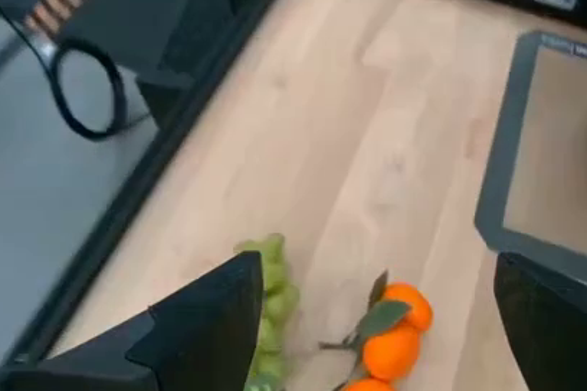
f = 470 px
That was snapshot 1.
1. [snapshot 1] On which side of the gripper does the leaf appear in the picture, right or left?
right
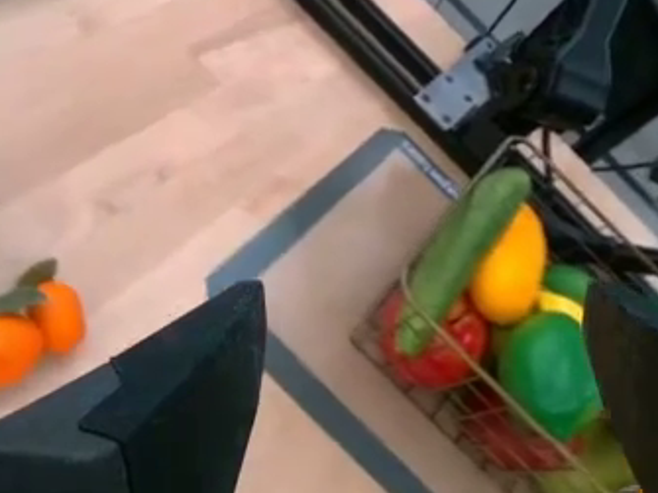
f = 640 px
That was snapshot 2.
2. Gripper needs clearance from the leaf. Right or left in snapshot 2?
right
